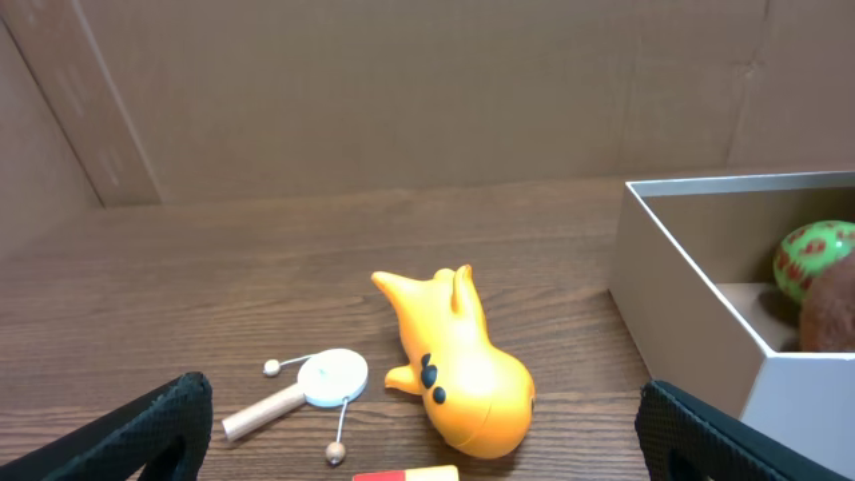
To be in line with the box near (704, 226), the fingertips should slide nine inches to the right.
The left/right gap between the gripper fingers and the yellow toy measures one inch to the right.
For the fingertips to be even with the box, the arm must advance ten inches.
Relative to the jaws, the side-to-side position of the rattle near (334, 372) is three inches to the left.
